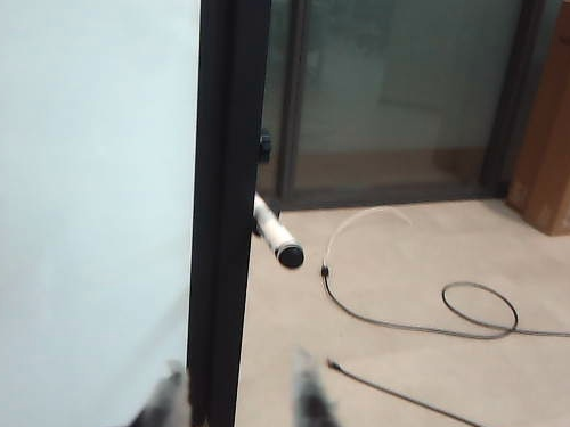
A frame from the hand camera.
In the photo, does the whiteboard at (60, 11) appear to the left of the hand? Yes.
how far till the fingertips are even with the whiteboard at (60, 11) About 203 millimeters.
